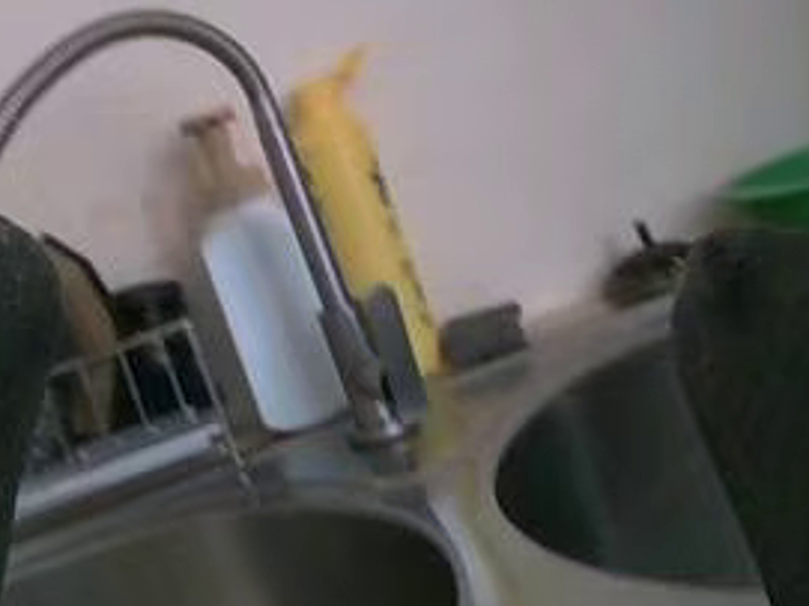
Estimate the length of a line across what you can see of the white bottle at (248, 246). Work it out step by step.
True size ≈ 18.6 cm
Endpoints: (203, 118), (312, 425)
Size in pixels = √((312 - 203)² + (425 - 118)²) = 326 px
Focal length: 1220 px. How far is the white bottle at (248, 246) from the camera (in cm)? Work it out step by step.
Distance from the camera = focal length · true size / size in pixels = 1220 · 18.6 / 326 = 69.6 cm
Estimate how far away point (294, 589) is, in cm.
58.3
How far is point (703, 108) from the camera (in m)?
0.805
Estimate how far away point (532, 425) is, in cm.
61.3
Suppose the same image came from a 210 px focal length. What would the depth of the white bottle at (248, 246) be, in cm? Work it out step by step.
Distance from the camera = focal length · true size / size in pixels = 210 · 18.6 / 326 = 12.0 cm
